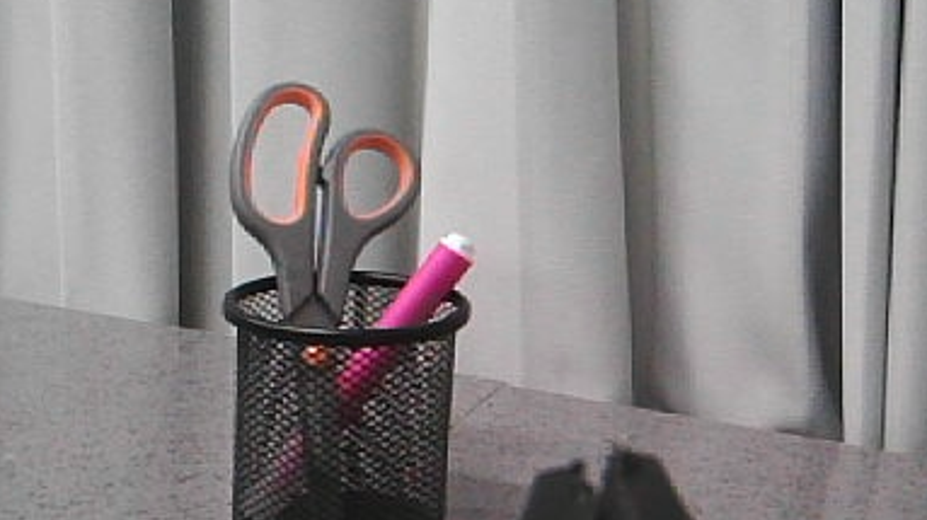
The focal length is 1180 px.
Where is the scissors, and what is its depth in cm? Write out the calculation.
Position in the image: (315, 240)
Edge pixels: (230, 162), (364, 244)
Apparent span = sqrt((364 - 230)^2 + (244 - 162)^2) = 157 px
Real span: about 6.2 cm
Depth = focal length * real span / apparent span = 1180 * 6.2 / 157 = 46.6 cm
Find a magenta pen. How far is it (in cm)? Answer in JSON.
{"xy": [451, 260], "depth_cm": 46.4}
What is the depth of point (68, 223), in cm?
72.4
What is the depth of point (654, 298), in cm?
68.2
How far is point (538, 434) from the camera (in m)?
0.597
